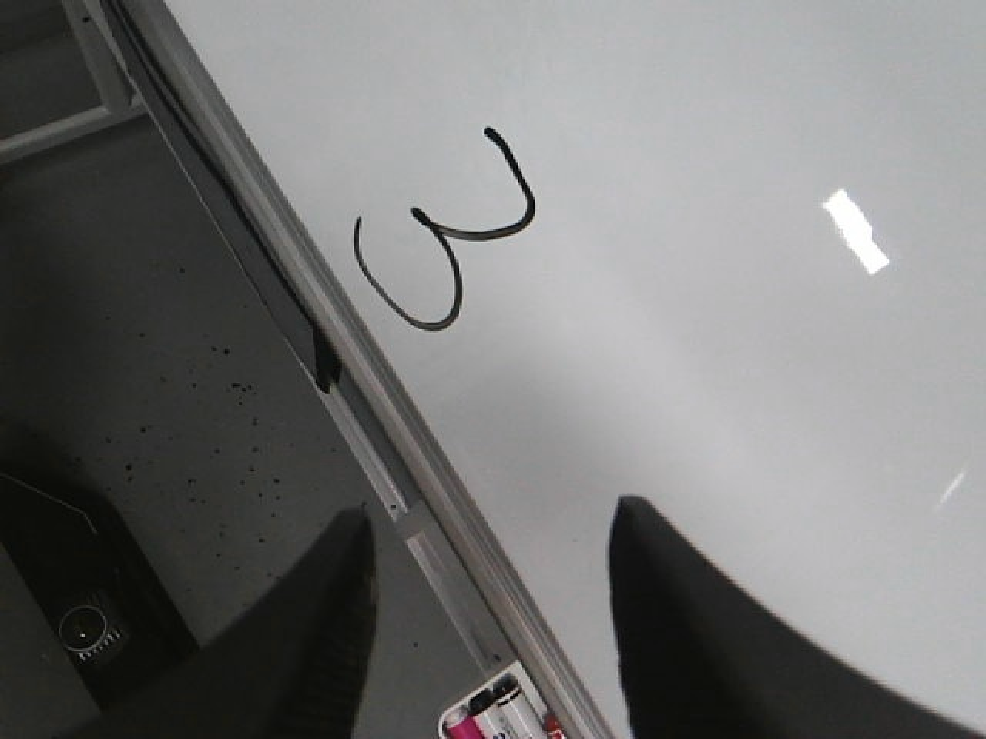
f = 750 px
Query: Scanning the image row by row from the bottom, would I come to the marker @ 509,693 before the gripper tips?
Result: yes
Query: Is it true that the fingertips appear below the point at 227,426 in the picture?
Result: yes
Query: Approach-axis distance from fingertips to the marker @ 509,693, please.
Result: about 24.3 centimetres
